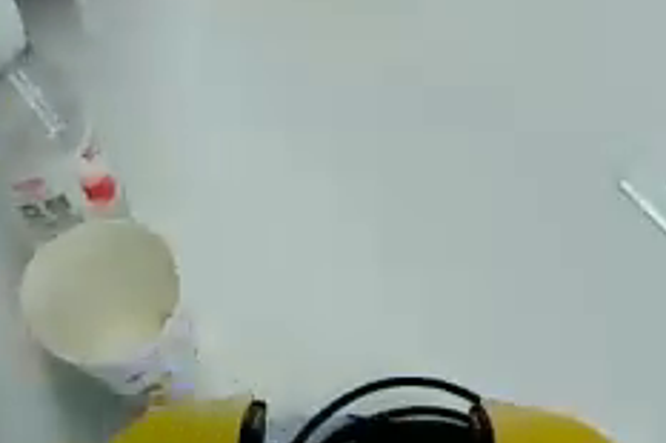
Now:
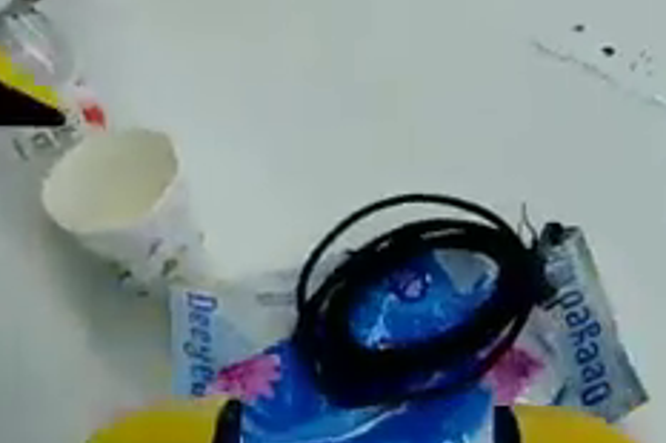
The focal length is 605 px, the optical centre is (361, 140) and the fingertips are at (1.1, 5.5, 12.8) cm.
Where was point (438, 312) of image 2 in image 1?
out of view
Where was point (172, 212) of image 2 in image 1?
[162, 351]
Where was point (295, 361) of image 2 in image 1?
out of view
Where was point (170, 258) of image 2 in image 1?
[153, 383]
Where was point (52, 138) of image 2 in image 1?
[48, 206]
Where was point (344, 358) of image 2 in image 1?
out of view
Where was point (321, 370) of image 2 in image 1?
out of view
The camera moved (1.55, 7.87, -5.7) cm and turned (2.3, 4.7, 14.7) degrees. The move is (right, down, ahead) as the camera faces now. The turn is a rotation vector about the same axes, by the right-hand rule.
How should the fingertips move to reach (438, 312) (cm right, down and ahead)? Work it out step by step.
Match in image 1: out of view, so can't triangulate
Depth ≈ 27.3 cm
Right of the camera ≈ 3.6 cm
Down from the camera ≈ 8.1 cm
From the fingertips = (right, down, depth) − fingertips = (3.6, 8.1, 27.3) − (1.1, 5.5, 12.8) = (2.5, 2.6, 14.5) cm
Between the fingers? no
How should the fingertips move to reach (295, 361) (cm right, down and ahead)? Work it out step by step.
Match in image 1: out of view, so can't triangulate
Depth ≈ 26.1 cm
Right of the camera ≈ -3.0 cm
Down from the camera ≈ 10.0 cm
From the fingertips = (right, down, depth) − fingertips = (-3.0, 10.0, 26.1) − (1.1, 5.5, 12.8) = (-4.1, 4.5, 13.3) cm
Between the fingers? no
